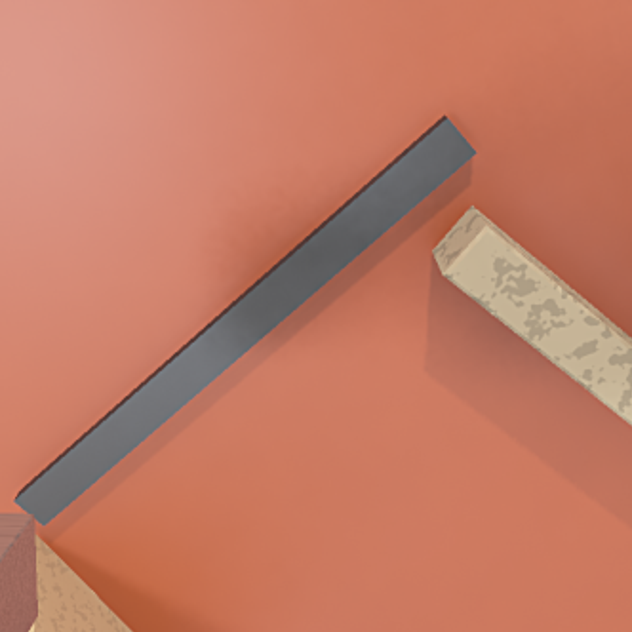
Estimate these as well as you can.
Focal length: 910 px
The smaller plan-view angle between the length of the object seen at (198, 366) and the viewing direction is 48 deg.
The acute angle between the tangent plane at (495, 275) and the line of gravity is 90 deg.
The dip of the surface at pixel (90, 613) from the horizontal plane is 90 deg.
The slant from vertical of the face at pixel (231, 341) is 90 deg.
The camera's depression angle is 70 deg.
